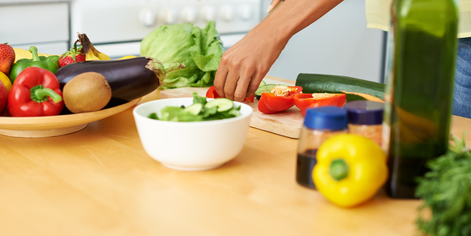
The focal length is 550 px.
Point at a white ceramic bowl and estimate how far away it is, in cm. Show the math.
Location: (190, 136)
Edges: (138, 131), (244, 141)
Apparent size = √((244 − 138)² + (141 − 131)²) = 106 px
Actual size ≈ 13.1 cm
Depth = focal length × actual size ÷ apparent size = 550 × 13.1 ÷ 106 = 68.0 cm
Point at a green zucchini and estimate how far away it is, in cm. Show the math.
Location: (339, 85)
Edges: (296, 80), (384, 89)
Apparent size = √((384 − 296)² + (89 − 80)²) = 88 px
Actual size ≈ 18.0 cm
Depth = focal length × actual size ÷ apparent size = 550 × 18.0 ÷ 88 = 112.5 cm
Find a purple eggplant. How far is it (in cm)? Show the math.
Location: (123, 74)
Edges: (55, 72), (183, 68)
Apparent size = √((183 − 55)² + (72 − 68)²) = 128 px
Actual size ≈ 19.7 cm
Depth = focal length × actual size ÷ apparent size = 550 × 19.7 ÷ 128 = 84.6 cm
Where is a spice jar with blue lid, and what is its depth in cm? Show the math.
Location: (316, 137)
Edges: (297, 181), (332, 106)
Apparent size = √((332 − 297)² + (181 − 106)²) = 83 px
Actual size ≈ 9.4 cm
Depth = focal length × actual size ÷ apparent size = 550 × 9.4 ÷ 83 = 62.3 cm
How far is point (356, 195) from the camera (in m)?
0.59
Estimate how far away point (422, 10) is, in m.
0.56
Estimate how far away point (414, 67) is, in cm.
57.6
